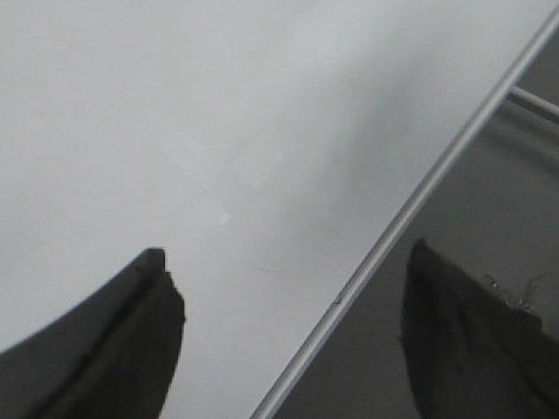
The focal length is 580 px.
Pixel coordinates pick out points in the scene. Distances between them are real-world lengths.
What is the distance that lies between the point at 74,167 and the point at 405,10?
257mm

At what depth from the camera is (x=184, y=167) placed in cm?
34.9

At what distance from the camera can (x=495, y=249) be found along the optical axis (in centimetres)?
115.2

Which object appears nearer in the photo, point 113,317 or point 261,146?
point 113,317

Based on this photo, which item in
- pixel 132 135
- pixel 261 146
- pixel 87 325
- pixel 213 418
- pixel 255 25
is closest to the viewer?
pixel 87 325

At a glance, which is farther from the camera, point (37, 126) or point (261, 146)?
point (261, 146)

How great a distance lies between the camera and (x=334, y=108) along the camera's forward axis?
0.401 m

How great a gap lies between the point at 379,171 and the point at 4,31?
0.272 meters

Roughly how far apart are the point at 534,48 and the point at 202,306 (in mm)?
371

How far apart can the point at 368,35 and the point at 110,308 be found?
1.148ft

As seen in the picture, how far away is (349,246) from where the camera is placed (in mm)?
446

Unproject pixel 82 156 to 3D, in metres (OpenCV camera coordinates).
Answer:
(-0.105, -0.029, 0.313)

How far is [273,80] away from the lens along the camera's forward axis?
367mm

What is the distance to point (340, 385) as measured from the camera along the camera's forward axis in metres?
1.089

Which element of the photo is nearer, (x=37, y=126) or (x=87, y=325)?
(x=87, y=325)

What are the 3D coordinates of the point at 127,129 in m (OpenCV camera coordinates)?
(-0.084, -0.044, 0.323)

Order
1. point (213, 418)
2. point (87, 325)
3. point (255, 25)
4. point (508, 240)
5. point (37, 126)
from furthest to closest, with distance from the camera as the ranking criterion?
point (508, 240), point (213, 418), point (255, 25), point (37, 126), point (87, 325)

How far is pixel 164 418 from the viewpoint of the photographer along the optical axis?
1.263 ft

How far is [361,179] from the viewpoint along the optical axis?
43.5 centimetres

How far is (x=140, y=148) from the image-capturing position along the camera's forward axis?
0.331m

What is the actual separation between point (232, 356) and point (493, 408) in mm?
336

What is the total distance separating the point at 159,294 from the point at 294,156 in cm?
29.2

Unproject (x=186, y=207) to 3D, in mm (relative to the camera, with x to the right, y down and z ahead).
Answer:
(-56, -2, 357)
